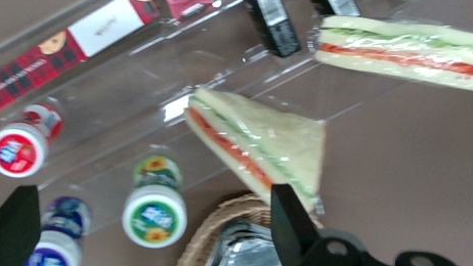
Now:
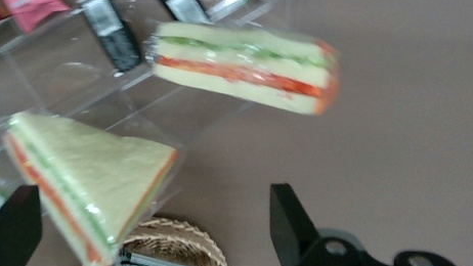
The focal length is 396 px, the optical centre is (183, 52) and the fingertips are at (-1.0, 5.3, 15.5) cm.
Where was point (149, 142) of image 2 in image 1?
[305, 118]
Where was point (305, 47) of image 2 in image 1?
out of view
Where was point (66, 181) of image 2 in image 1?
[260, 143]
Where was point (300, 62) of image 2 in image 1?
out of view
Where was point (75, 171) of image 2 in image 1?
[267, 136]
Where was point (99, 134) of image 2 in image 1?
[268, 109]
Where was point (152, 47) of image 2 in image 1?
[315, 36]
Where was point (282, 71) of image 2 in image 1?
[459, 57]
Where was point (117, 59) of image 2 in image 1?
[280, 46]
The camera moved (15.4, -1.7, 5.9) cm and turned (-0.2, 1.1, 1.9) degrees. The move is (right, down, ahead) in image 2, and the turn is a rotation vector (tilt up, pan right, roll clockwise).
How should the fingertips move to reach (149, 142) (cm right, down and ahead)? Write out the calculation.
In image 1: (305, 118)
Lens distortion: small
With the camera's turn undone = (305, 118) rotated by (0.2, -1.1, -1.9) degrees = (299, 112)
Shift in x = 299 - 149 = 150 px
Pixels from centre = 299 - 183 = 116 px
Depth = (focal length * move right - pixels from centre * move ahead) / shift = (396 * 15.4 - 116 * 5.9) / 150 = (6098.4 - 684.4) / 150 = 5414 / 150 = 36.1 cm
Right of the camera = (x - centre x) * depth / focal length = (149 - 183) * 36.1 / 396 = -3.1 cm
Down from the camera = (y - centre y) * depth / focal length = (142 - 52) * 36.1 / 396 = 8.2 cm
Offset = (right, down, depth) - fingertips = (-3.1, 8.2, 36.1) - (-1.0, 5.3, 15.5) = (-2.1, 2.9, 20.6) cm
Between the fingers? no
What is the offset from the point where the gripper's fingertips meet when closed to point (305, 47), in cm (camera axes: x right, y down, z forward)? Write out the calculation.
In image 1: out of view, so can't triangulate
Depth ≈ 26.2 cm
Right of the camera = (x - centre x) * depth / focal length = (305 - 183) * 26.2 / 396 = 8.1 cm
Down from the camera = (y - centre y) * depth / focal length = (47 - 52) * 26.2 / 396 = -0.3 cm
Offset = (right, down, depth) - fingertips = (8.1, -0.3, 26.2) - (-1.0, 5.3, 15.5) = (9.1, -5.6, 10.7) cm
Between the fingers? no
